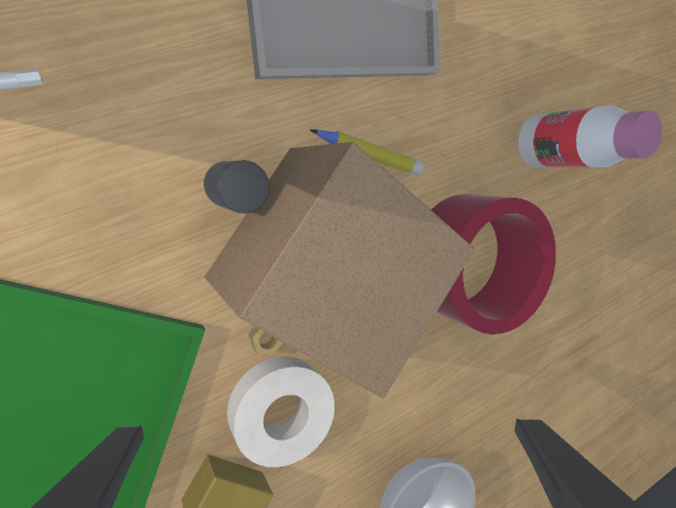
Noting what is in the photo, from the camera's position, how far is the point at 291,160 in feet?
0.934

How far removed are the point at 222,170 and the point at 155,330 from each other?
0.353ft

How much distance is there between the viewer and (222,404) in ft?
1.020

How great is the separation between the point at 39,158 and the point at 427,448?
349mm

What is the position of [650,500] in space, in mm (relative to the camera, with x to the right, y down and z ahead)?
(414, 325, 631)

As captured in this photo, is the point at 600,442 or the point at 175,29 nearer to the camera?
the point at 175,29

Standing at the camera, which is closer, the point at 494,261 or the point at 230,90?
the point at 230,90

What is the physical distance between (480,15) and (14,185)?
32.2 centimetres

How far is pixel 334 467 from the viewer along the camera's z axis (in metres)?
0.358

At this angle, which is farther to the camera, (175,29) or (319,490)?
(319,490)

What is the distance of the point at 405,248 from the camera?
0.805ft

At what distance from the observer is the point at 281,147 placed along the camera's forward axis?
11.79 inches

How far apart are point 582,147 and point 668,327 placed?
0.999ft

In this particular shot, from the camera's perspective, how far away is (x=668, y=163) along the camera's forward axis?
1.545 ft

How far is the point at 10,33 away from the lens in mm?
231

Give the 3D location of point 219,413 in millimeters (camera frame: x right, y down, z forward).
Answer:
(-79, 105, 311)

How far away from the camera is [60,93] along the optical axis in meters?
0.244
